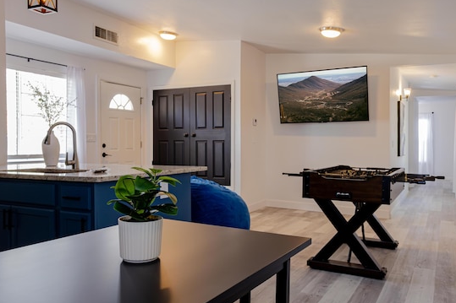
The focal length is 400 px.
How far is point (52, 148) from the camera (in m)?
3.146
